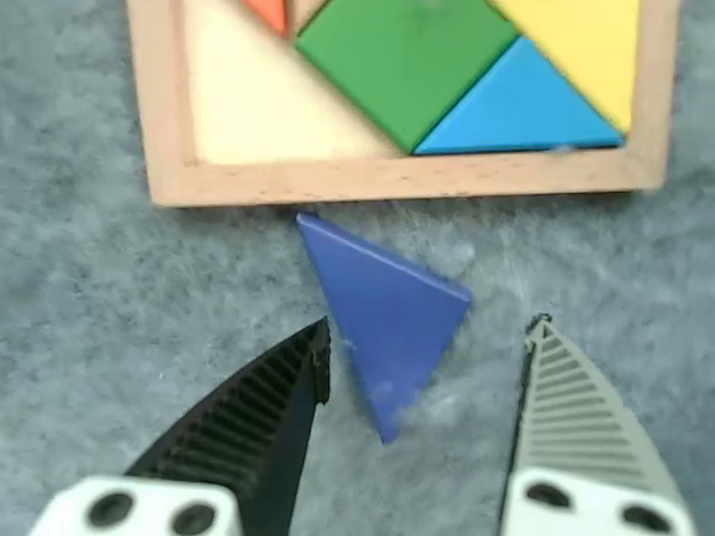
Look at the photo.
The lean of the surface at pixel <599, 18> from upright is 88°.
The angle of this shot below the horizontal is 77°.
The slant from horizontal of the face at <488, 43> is 2°.
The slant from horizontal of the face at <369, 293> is 3°.
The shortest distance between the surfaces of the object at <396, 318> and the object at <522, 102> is 0.024 m.
